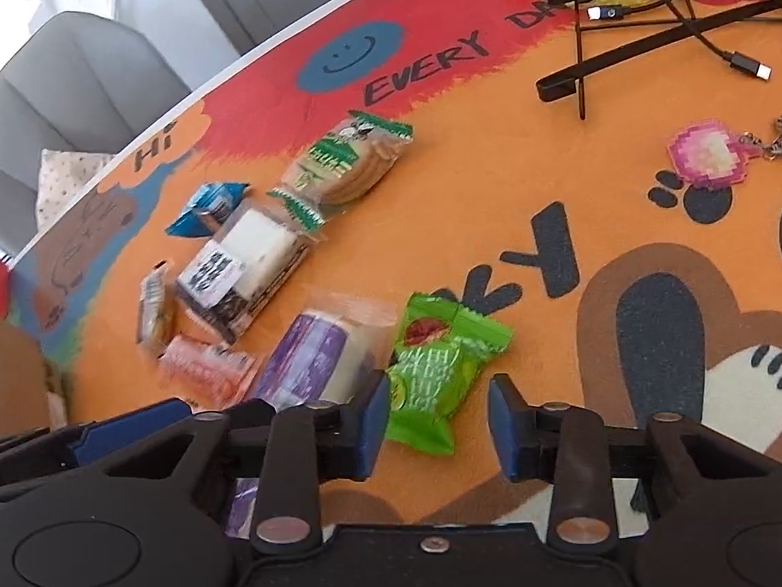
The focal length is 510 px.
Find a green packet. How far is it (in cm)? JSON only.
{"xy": [441, 347], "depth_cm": 19.0}
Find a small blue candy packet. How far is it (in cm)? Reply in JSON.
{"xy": [209, 208], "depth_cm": 28.3}
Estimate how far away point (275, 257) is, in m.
0.255
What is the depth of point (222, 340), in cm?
25.6
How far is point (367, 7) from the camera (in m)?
0.427
